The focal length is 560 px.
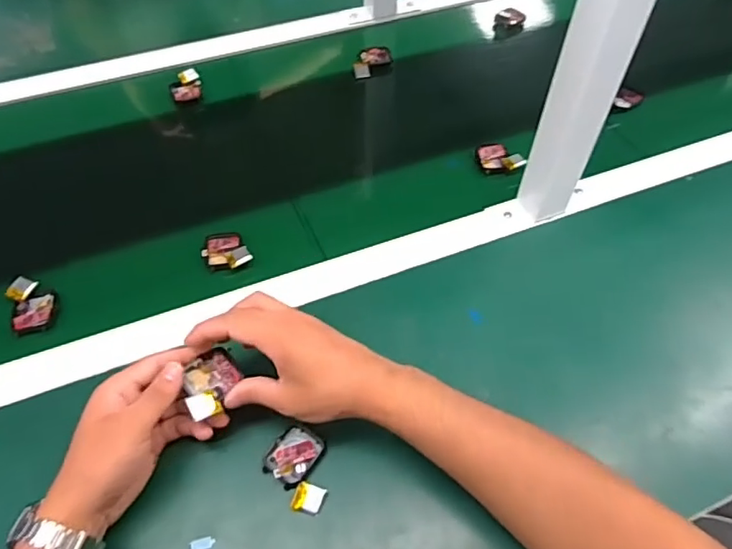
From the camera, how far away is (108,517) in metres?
0.388

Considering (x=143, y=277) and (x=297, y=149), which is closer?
(x=143, y=277)

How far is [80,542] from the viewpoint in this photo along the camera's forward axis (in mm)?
363

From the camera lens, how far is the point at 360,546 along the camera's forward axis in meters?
0.405

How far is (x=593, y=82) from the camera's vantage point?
458mm

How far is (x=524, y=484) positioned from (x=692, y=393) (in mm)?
212

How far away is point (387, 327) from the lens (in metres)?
0.508

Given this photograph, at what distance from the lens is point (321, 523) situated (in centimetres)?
41.6

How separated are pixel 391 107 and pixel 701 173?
0.518 m

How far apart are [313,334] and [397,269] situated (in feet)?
0.531

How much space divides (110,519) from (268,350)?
161mm

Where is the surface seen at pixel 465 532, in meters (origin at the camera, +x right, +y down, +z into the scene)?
(0.073, 0.190, 0.408)

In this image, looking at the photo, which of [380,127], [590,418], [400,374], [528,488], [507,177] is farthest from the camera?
[380,127]

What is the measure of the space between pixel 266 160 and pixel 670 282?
3.005 ft

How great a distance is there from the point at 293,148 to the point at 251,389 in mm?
906

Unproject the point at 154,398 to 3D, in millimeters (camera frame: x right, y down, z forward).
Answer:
(-153, 90, 406)

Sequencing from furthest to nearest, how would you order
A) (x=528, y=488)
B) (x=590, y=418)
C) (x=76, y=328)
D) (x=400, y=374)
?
1. (x=76, y=328)
2. (x=590, y=418)
3. (x=400, y=374)
4. (x=528, y=488)

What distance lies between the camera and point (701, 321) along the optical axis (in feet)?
1.660

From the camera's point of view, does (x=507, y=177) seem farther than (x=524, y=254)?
Yes

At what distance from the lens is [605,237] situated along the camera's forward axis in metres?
0.585

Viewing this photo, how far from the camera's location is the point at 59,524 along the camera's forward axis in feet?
1.184

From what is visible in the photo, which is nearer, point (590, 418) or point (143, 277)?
point (590, 418)

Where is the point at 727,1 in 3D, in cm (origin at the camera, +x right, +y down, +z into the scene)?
(78.4, -59.3, 119.4)
